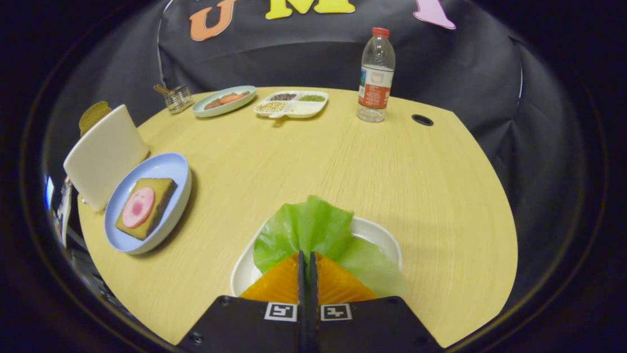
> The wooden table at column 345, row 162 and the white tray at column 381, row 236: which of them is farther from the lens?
The wooden table.
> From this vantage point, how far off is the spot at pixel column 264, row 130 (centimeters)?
34.7 centimeters.
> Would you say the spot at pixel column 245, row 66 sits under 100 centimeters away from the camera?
Yes.
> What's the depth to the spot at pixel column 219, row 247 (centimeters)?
15.9 centimeters.
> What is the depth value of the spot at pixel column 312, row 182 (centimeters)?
23.1 centimeters.
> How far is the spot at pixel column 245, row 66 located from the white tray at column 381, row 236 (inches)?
33.0 inches.
